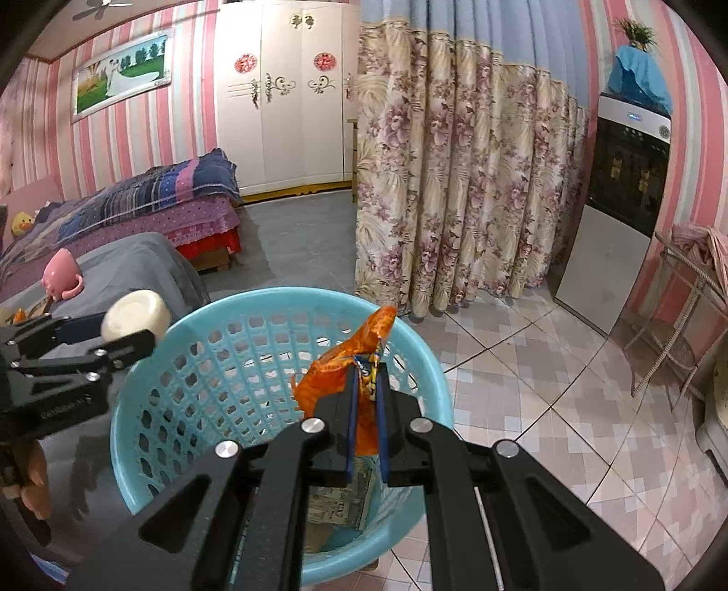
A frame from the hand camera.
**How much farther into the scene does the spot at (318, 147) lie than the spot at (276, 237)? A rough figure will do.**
0.7 m

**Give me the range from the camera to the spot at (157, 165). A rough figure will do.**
2.1 m

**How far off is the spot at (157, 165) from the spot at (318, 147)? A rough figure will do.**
1.8 m

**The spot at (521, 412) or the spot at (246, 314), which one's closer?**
the spot at (246, 314)

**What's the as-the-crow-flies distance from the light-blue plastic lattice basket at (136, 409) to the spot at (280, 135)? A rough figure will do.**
2.6 m

